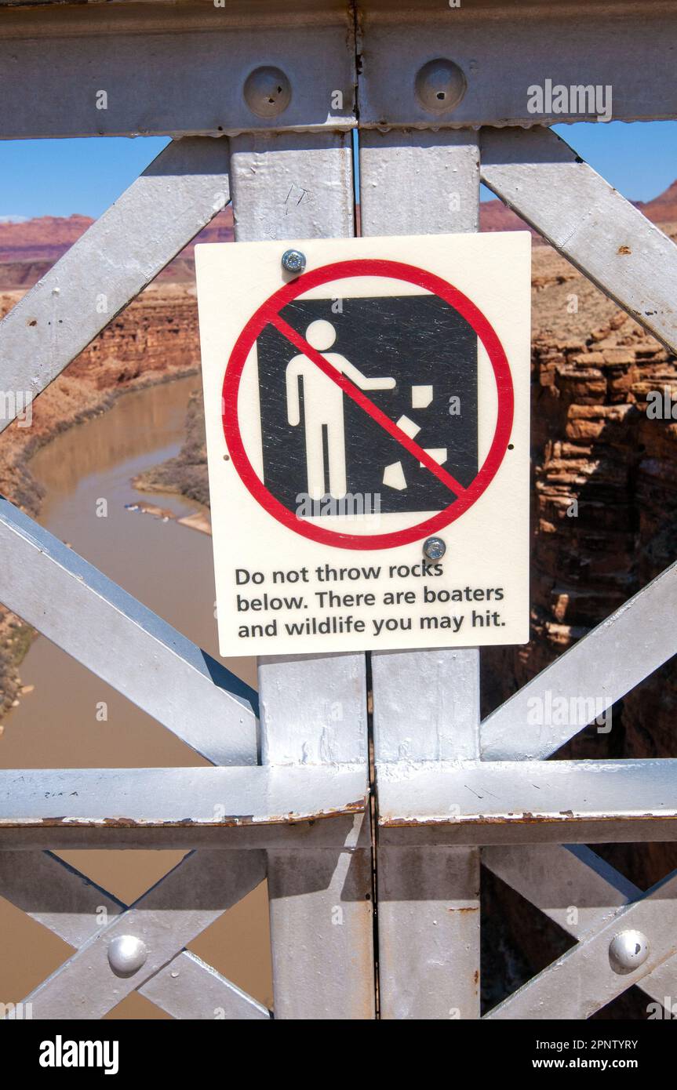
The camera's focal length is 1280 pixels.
The physical width of the white rectangular sign near column 369, row 441 comes out to 229mm.
By my estimate, the white rectangular sign near column 369, row 441 is 918mm from the camera.
